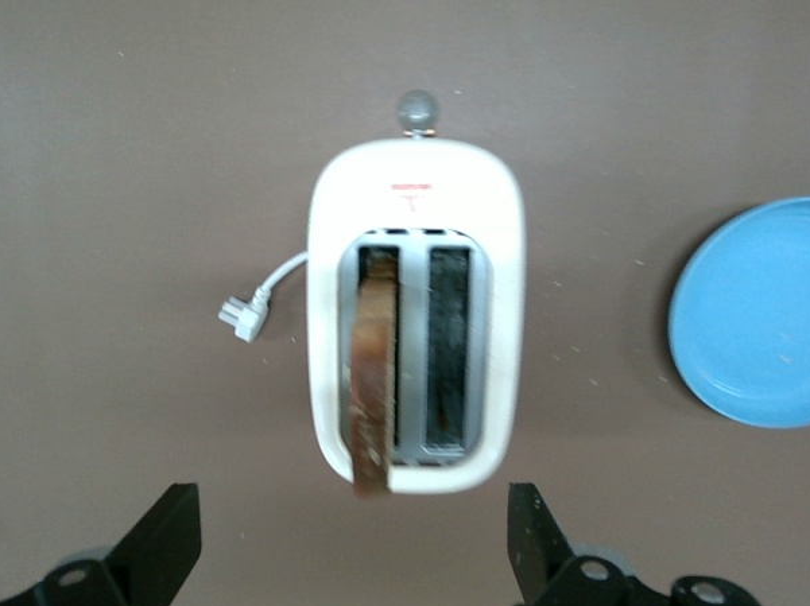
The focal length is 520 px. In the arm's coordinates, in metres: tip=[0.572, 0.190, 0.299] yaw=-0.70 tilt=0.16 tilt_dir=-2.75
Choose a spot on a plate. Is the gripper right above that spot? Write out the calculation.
Plate: at (741, 314)
Going straight down, the gripper lands at: (379, 390)
Gap right in the picture ≈ 0.296 m
Gap up in the picture ≈ -0.028 m (measured in the arm's xy plane; from this camera angle, the point appears above the landing spot)
Picture right, in the arm's axes = (cos(yaw), sin(yaw)) = (cos(-0.70), sin(-0.70)) = (0.765, -0.644)
Picture up, in the arm's axes = (-sin(yaw), cos(yaw)) = (0.644, 0.765)
Move = gap right · picture right + gap up · picture up = 0.296 · (0.765, -0.644) + (-0.028) · (0.644, 0.765) = (0.208, -0.212) m
New position = tip + move = (0.572, 0.190) + (0.208, -0.212) = (0.780, -0.022) m
Length of the move = √(0.208² + (-0.212)²) = 0.297 m
Lined up (within 0.02 m)? 0.297 ≥ 0.02, so no
